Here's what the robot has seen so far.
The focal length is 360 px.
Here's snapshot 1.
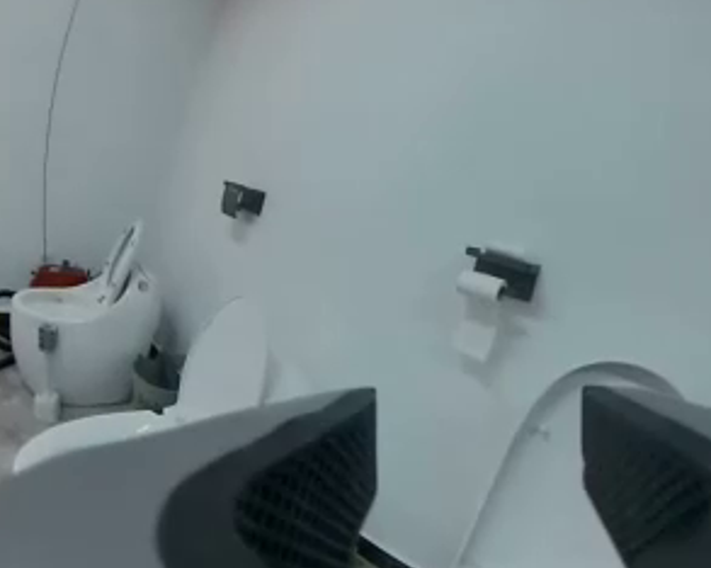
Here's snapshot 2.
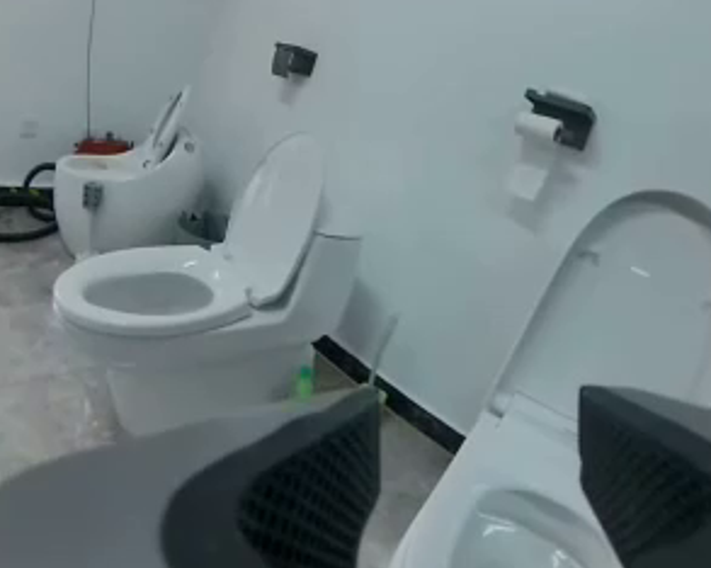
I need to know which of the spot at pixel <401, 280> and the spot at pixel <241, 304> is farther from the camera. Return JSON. {"value": "spot at pixel <401, 280>"}
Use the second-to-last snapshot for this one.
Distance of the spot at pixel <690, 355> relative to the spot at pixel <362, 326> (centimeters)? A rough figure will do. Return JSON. {"value_cm": 89}
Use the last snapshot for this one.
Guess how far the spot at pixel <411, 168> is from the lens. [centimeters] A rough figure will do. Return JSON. {"value_cm": 110}
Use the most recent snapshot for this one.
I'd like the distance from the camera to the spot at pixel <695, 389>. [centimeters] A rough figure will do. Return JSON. {"value_cm": 46}
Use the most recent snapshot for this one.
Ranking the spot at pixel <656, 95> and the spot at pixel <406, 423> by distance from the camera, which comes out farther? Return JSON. {"value": "spot at pixel <406, 423>"}
